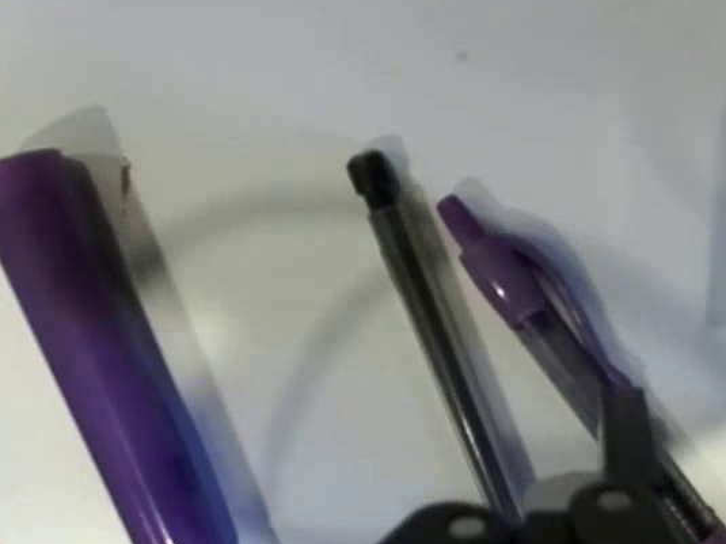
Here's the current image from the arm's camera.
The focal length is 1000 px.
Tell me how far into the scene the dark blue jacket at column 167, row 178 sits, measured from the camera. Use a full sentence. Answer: I can't answer that: there isn't a dark blue jacket in the photo.
From where this photo was taken, how far away is the purple marker at column 107, row 371? Use a full sentence. Answer: The camera sees the purple marker at column 107, row 371 at a depth of 20.7 cm.
If you stretched a string from the spot at pixel column 244, row 292 straight to the spot at pixel column 90, row 91, how long would it be? Use a full sentence. Answer: The spot at pixel column 244, row 292 and the spot at pixel column 90, row 91 sit about 4.9 cm from each other.
I want to know how far the thin black pen is from the camera. Use a full sentence. Answer: The camera is separated from the thin black pen by 20.3 cm.
Give the depth of the spot at pixel column 696, row 440 relative to the camera. Use a full sentence. Answer: The camera is separated from the spot at pixel column 696, row 440 by 20.3 cm.
